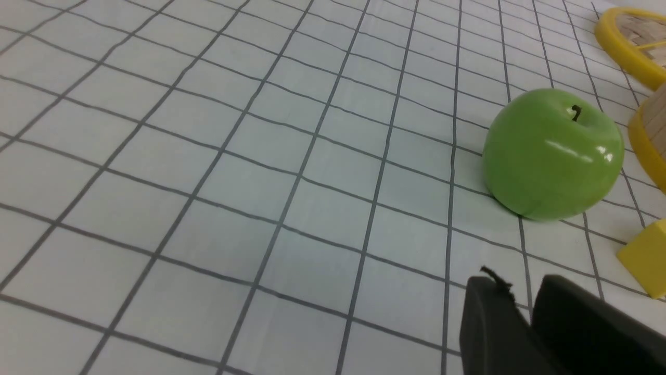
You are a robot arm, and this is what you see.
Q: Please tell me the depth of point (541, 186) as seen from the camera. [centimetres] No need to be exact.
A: The z-distance from the camera to point (541, 186) is 27 centimeters.
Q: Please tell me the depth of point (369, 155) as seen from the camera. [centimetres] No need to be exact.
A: The z-distance from the camera to point (369, 155) is 30 centimeters.
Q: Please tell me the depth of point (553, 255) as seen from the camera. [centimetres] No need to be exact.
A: The z-distance from the camera to point (553, 255) is 29 centimeters.
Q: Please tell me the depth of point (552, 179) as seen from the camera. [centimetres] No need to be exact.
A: The z-distance from the camera to point (552, 179) is 26 centimeters.
